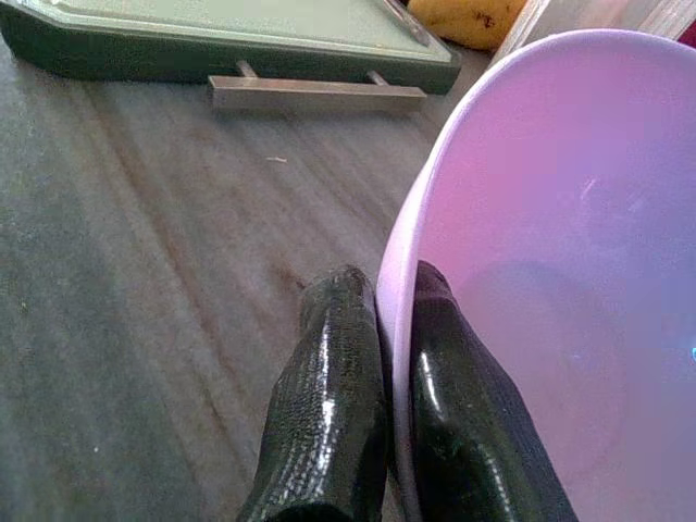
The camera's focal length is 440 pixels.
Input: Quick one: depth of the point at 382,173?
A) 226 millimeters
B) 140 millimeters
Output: A) 226 millimeters
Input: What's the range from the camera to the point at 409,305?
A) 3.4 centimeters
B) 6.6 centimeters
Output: B) 6.6 centimeters
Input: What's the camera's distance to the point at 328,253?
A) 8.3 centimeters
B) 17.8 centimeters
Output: B) 17.8 centimeters
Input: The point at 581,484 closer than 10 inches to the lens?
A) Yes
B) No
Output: A) Yes
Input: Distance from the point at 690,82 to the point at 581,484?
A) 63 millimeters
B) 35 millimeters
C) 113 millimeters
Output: C) 113 millimeters
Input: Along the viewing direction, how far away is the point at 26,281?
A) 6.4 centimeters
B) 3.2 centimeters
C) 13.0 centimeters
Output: C) 13.0 centimeters
